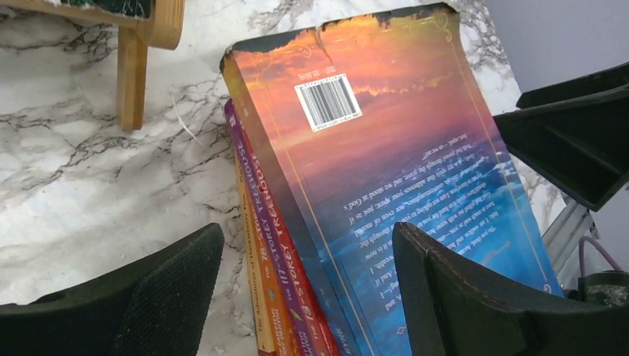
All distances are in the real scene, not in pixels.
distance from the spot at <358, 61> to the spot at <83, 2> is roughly 119 mm
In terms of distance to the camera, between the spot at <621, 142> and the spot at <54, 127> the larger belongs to the spot at <54, 127>.
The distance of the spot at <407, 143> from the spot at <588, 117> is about 101 mm.
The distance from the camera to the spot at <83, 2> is 122 mm.
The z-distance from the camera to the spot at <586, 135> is 193 mm.
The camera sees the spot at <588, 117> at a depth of 190 mm.
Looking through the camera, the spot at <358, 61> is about 186 mm away.
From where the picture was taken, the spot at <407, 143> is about 191 mm away.
